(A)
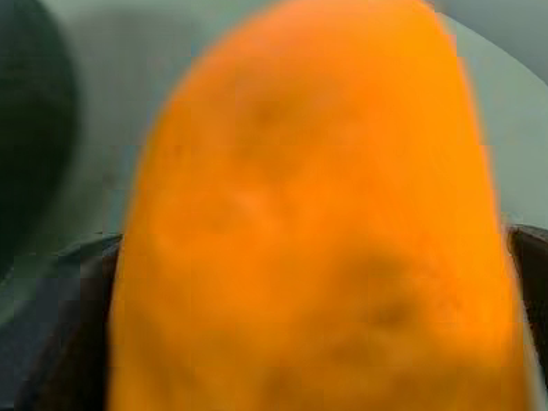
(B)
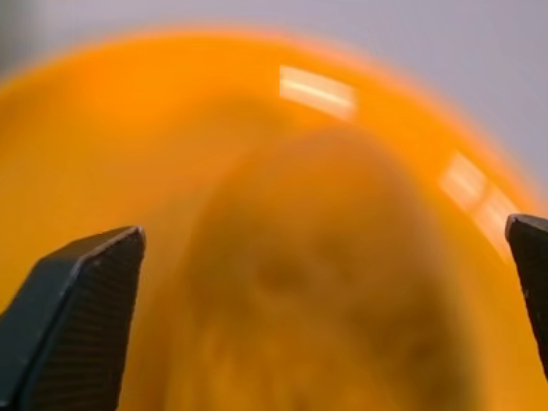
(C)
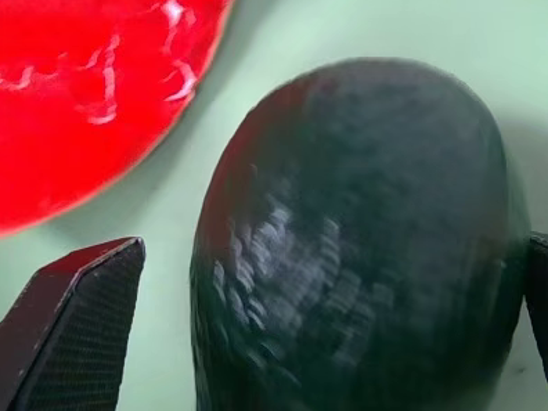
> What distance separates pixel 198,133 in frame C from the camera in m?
The camera sees pixel 198,133 in frame C at a depth of 0.147 meters.
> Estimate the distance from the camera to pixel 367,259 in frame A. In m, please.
Relative to the camera, pixel 367,259 in frame A sits at a depth of 0.065 meters.
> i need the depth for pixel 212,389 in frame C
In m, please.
Relative to the camera, pixel 212,389 in frame C sits at a depth of 0.086 meters.
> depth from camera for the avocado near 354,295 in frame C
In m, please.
The avocado near 354,295 in frame C sits 0.076 meters from the camera.
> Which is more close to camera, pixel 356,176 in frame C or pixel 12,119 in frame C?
For pixel 356,176 in frame C versus pixel 12,119 in frame C, closer to the camera is pixel 356,176 in frame C.
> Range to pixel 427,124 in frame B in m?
The picture puts pixel 427,124 in frame B at a depth of 0.185 meters.
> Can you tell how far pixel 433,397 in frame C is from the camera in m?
Measured from the camera, pixel 433,397 in frame C is 0.077 meters away.
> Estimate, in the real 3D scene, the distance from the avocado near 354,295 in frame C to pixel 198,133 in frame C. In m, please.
The Euclidean distance from the avocado near 354,295 in frame C to pixel 198,133 in frame C measures 0.084 meters.
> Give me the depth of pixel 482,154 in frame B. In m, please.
Pixel 482,154 in frame B lies at roughly 0.185 meters from the camera.
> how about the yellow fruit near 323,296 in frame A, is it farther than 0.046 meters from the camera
yes
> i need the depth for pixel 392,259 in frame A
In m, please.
Pixel 392,259 in frame A lies at roughly 0.065 meters from the camera.
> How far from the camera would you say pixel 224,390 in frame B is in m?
Looking through the camera, pixel 224,390 in frame B is about 0.101 meters away.
